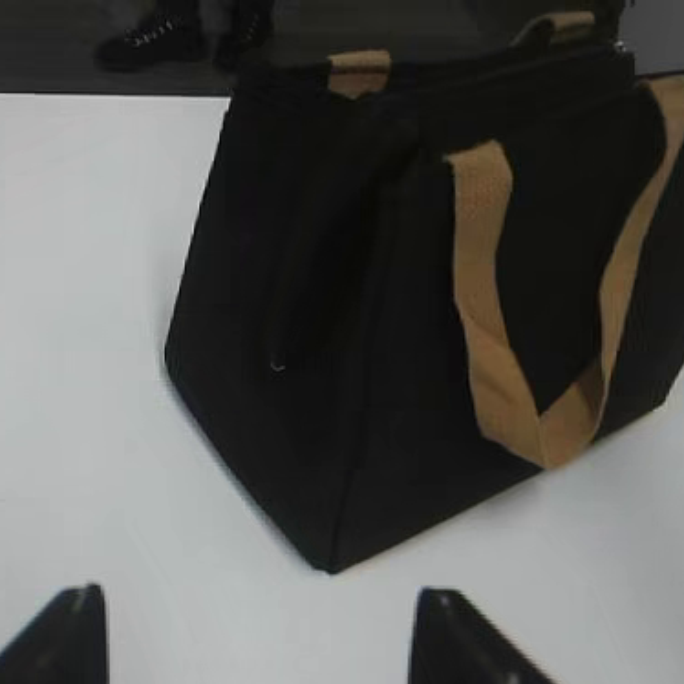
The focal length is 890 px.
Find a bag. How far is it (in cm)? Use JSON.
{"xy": [456, 264], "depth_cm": 30.9}
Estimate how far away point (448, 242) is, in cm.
30.5
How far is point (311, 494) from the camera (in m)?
0.377
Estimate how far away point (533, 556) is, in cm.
41.1
